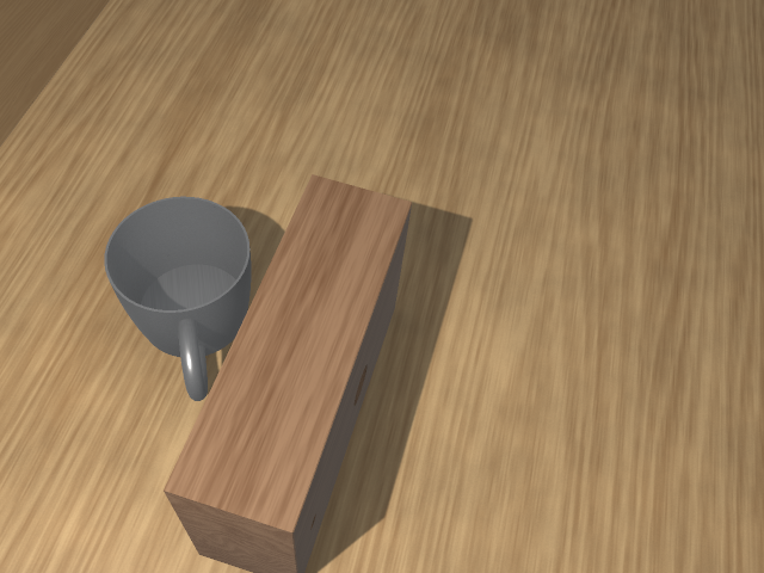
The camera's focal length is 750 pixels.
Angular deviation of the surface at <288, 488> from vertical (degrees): 90
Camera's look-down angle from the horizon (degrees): 57
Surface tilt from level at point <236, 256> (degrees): 84
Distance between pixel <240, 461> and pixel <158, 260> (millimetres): 199
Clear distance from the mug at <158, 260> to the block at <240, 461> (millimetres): 24
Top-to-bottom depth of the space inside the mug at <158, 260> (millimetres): 60
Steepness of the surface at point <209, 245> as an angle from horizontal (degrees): 83
